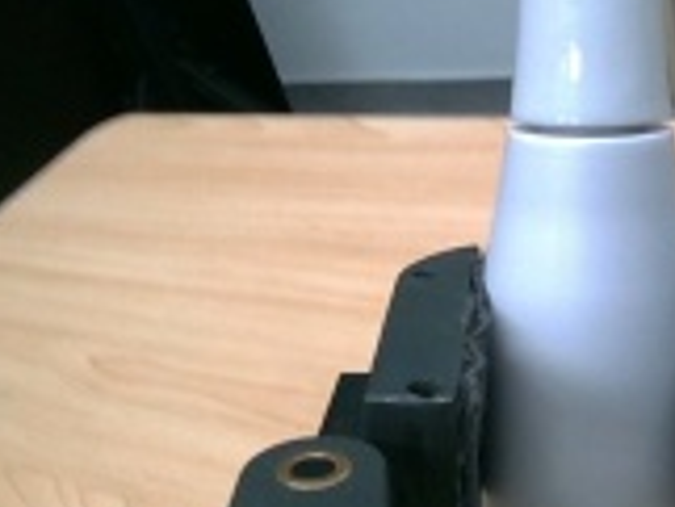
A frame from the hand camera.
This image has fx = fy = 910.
Q: Which is at less depth: the white electric toothbrush located at (584,375) or the surface at (308,362)? Tell me briefly.
A: The white electric toothbrush located at (584,375), I think.
Q: Could you check which is nearer to the camera, the surface at (2,307) or the surface at (173,492)? Tell me briefly.
A: The surface at (173,492).
Q: Measure how far the white electric toothbrush located at (584,375) and the surface at (173,492) are from each other. Tell me briefly.
A: Close to 259 mm.
